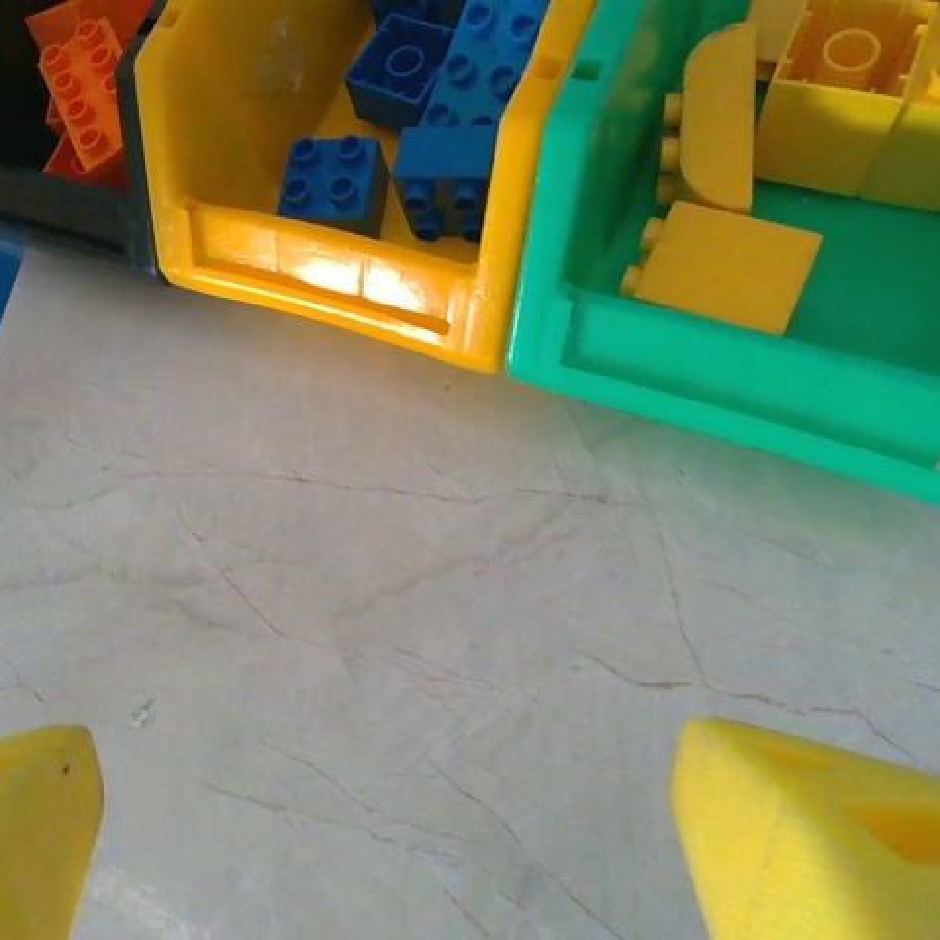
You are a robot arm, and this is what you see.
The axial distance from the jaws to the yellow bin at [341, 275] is 15.9cm.
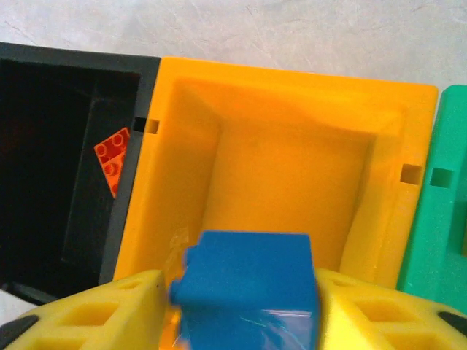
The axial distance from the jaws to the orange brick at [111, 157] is 12.8cm.
